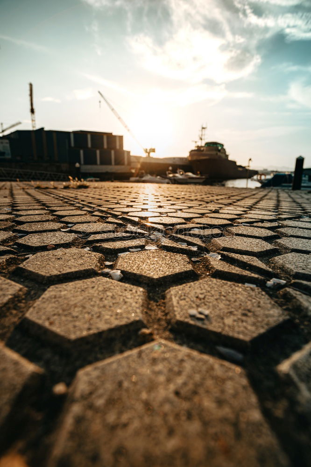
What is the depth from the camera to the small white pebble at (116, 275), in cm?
109.7
